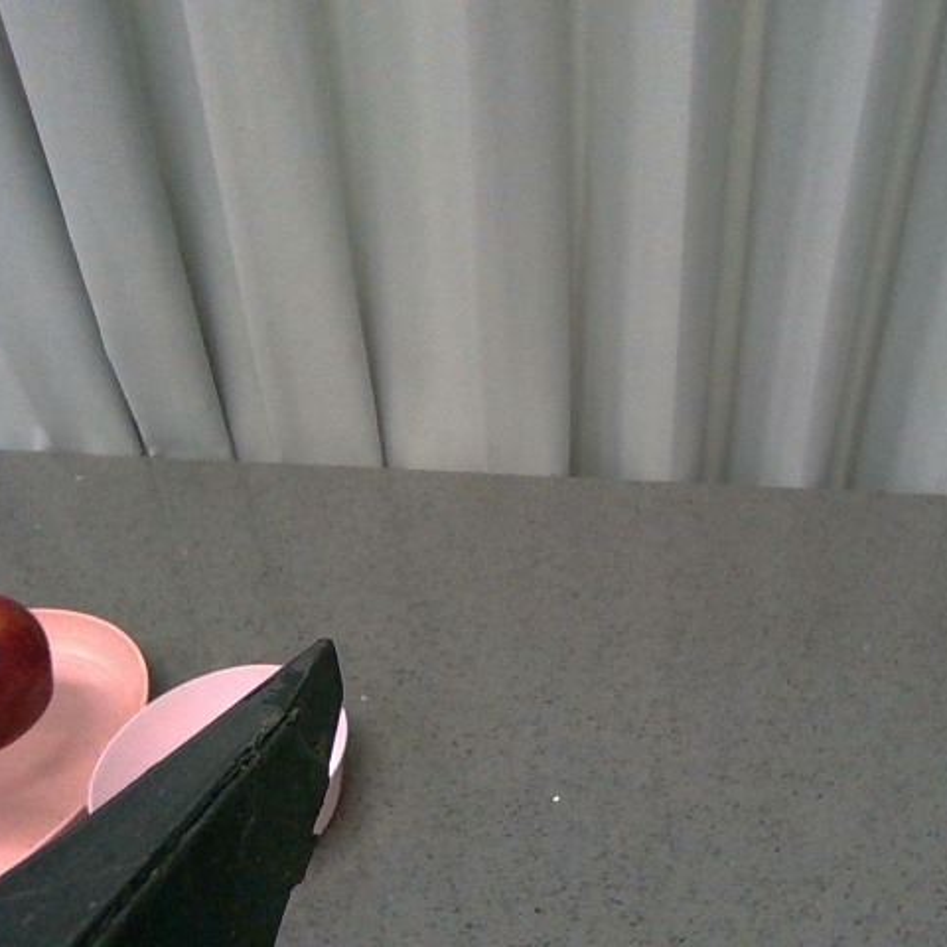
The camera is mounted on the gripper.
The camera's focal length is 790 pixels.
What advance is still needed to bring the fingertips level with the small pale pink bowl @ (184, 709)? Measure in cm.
22.9
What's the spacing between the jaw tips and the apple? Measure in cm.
41.1
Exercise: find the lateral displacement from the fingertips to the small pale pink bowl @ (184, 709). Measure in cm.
left by 22.6
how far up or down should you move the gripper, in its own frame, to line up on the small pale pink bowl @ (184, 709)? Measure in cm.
down by 25.0
